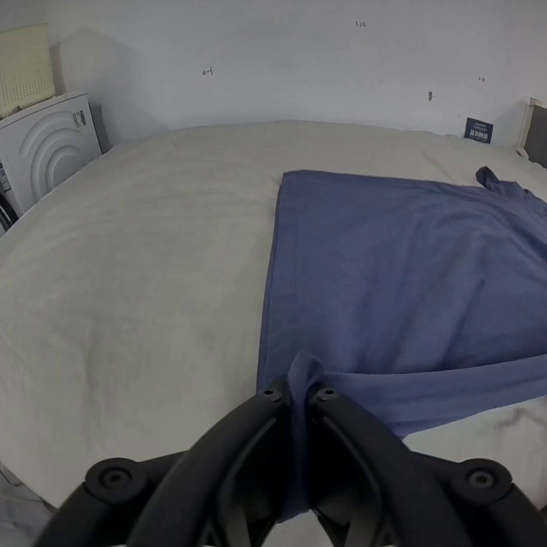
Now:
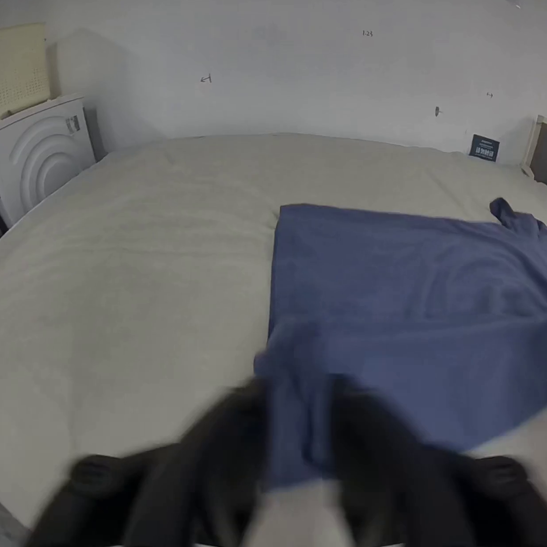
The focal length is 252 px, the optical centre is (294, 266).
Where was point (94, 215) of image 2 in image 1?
[107, 194]
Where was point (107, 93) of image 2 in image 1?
[110, 89]
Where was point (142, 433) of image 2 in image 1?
[154, 360]
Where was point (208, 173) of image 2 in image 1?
[213, 154]
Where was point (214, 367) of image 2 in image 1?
[223, 299]
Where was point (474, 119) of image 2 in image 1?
[467, 103]
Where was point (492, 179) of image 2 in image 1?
[484, 156]
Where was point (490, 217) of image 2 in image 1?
[475, 183]
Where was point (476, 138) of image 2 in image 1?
[469, 121]
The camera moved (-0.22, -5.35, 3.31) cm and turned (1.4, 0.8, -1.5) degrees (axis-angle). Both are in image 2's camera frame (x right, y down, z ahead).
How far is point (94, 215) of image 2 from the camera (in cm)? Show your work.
In image 1: (107, 194)
Lens distortion: too large to triangulate
Depth by eye: about 40.0 cm
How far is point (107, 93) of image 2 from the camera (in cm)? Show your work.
In image 1: (110, 89)
Lens distortion: too large to triangulate
Depth by eye: about 79.4 cm
